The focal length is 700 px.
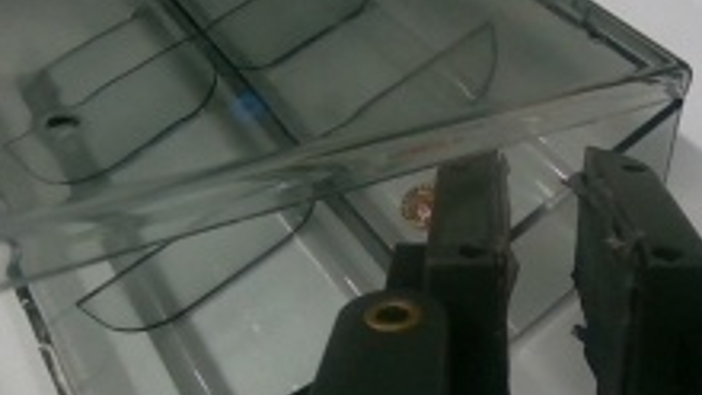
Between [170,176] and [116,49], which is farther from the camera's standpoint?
[116,49]

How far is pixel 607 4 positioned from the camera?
0.205 m

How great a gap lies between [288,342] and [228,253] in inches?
1.27

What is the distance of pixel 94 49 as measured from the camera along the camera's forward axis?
25.1cm

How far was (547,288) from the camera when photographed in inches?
6.15

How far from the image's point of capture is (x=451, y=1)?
0.190 meters

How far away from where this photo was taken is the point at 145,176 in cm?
21.1

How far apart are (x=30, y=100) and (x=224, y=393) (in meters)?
0.130

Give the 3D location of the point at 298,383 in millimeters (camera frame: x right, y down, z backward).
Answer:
(-11, 42, -163)

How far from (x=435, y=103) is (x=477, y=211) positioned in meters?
0.114

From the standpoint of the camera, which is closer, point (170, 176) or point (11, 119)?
point (170, 176)

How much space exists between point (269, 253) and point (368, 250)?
0.086ft

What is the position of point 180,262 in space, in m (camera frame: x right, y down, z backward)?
(-0.043, 0.017, -0.191)

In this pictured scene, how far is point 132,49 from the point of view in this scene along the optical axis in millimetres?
247

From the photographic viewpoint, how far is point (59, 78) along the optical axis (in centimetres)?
24.7

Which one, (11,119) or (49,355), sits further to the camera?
(11,119)

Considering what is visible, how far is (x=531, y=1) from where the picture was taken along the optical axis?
0.150 m

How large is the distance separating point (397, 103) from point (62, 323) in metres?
0.104

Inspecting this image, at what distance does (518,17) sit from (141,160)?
0.387ft

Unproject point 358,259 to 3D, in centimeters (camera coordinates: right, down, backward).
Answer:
(0.3, 1.6, -17.7)

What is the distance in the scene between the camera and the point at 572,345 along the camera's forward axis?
150 mm
